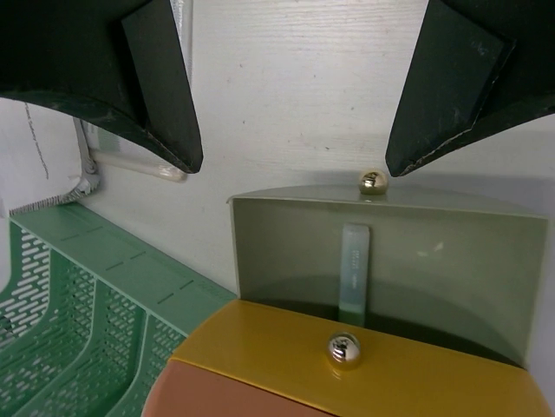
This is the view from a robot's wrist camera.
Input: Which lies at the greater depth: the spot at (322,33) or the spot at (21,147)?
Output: For the spot at (322,33) versus the spot at (21,147), the deeper object is the spot at (21,147).
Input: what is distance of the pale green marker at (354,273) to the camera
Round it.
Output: The camera's distance to the pale green marker at (354,273) comes out to 31 centimetres.
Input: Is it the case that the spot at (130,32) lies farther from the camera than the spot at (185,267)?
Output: No.
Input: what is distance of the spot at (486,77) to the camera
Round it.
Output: The camera sees the spot at (486,77) at a depth of 8 centimetres.
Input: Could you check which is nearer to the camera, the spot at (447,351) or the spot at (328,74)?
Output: Comparing the spot at (447,351) and the spot at (328,74), the smaller distance from the camera belongs to the spot at (447,351).
